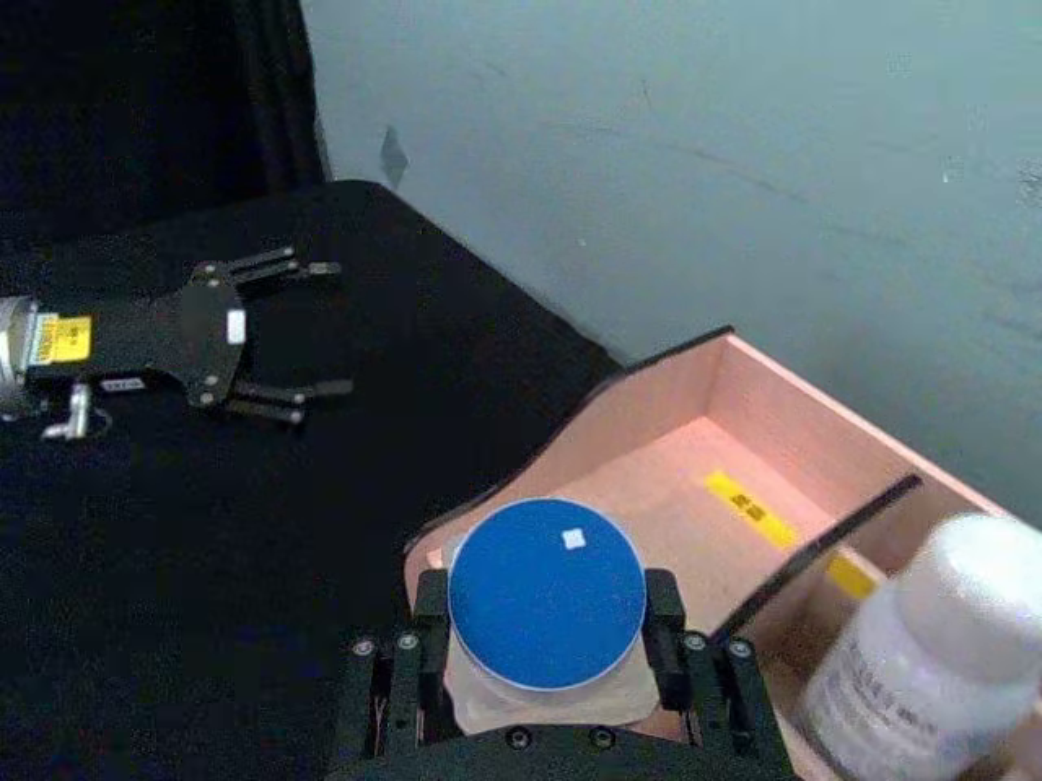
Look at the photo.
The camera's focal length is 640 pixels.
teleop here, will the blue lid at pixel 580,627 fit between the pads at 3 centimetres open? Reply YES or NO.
NO.
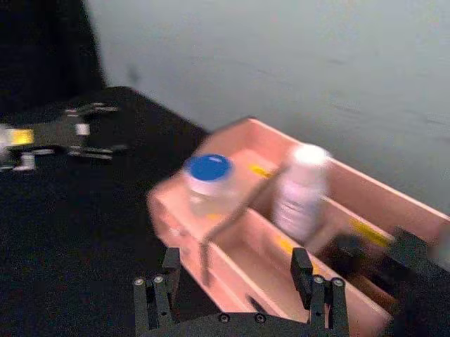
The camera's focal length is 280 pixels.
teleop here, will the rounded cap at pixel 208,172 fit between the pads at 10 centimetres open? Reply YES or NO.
YES.
